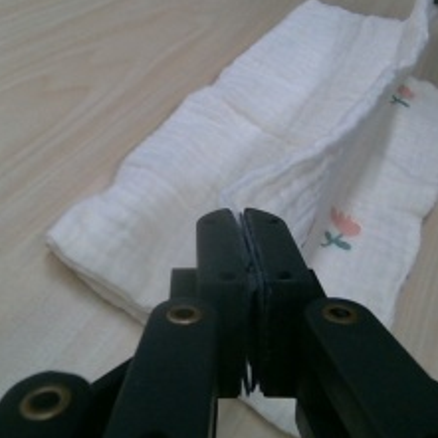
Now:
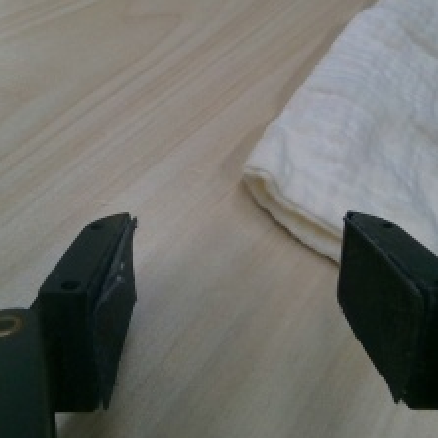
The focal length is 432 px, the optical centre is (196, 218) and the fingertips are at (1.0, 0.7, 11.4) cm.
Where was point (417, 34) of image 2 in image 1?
[238, 106]
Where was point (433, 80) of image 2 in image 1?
[249, 146]
